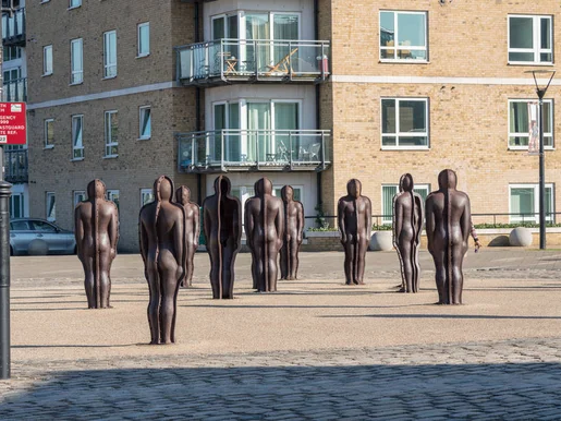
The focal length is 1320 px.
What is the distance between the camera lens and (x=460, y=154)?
44300 mm

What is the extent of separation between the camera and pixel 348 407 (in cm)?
950

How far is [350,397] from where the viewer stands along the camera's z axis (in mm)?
9984

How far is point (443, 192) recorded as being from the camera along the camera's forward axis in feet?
61.8

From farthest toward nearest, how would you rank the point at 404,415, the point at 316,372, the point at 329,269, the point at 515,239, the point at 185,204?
the point at 515,239, the point at 329,269, the point at 185,204, the point at 316,372, the point at 404,415

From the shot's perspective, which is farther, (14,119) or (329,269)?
(329,269)

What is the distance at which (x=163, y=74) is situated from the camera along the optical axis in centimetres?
4520

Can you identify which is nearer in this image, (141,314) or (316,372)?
(316,372)

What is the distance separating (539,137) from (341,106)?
6.84 m

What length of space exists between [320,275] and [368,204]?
13.6ft

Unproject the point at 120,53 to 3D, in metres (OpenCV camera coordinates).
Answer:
(-5.81, -5.67, 47.62)

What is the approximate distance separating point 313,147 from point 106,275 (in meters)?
23.7

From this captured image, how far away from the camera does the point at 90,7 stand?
49.4m

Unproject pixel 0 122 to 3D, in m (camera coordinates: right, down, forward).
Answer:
(-2.49, -0.78, 11.66)

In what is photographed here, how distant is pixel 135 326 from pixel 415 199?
7213mm

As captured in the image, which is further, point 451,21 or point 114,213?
point 451,21

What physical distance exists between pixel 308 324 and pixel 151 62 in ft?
99.9

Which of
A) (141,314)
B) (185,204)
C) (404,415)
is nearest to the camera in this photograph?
(404,415)

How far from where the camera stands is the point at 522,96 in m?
45.0

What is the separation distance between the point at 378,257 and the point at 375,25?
409 inches

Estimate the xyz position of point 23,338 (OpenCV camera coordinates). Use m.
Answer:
(-3.01, 1.50, 15.38)

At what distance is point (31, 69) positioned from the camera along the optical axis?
54154 millimetres

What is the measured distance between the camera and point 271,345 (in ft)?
46.6
